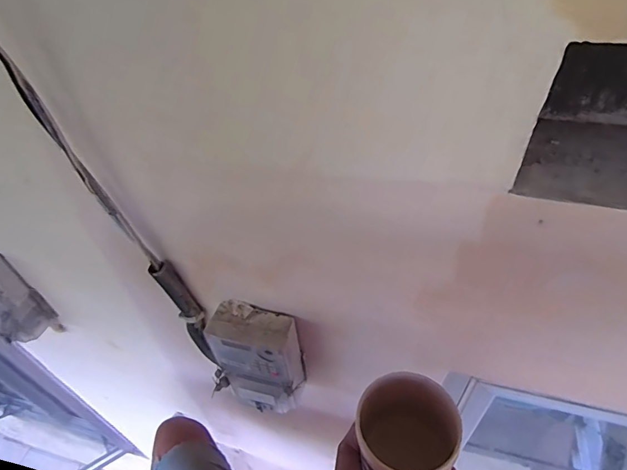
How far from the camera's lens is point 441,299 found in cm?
45.5

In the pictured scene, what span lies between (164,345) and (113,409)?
0.194m

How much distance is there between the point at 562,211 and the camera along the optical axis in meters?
0.334

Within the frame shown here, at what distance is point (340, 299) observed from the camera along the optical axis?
0.514 metres

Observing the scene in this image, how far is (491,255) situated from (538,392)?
1.025 feet

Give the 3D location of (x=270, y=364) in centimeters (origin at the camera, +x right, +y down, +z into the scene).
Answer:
(-6.0, 18.3, 57.4)

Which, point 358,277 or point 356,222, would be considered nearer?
point 356,222

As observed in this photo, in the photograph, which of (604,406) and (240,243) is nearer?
(240,243)

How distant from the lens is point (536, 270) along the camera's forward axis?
0.383 meters

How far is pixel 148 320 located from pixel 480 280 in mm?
777

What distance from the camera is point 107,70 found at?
0.389 metres

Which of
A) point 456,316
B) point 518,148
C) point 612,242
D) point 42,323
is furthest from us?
point 42,323

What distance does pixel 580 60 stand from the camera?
36.6cm

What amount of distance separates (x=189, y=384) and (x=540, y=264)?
3.016 feet

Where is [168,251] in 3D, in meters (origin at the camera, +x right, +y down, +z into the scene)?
(-0.194, 0.022, 0.544)

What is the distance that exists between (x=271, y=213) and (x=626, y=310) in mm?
368

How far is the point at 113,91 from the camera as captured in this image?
0.400 meters

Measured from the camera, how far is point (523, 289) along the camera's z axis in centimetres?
40.5

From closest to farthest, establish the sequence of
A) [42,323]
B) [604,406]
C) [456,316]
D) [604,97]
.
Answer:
[604,97]
[456,316]
[604,406]
[42,323]

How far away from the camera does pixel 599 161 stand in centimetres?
35.7

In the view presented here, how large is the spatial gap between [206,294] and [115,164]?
0.747 ft

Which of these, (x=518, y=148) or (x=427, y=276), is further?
(x=427, y=276)

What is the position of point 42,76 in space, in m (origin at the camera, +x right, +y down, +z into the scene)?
(-0.251, -0.146, 0.378)
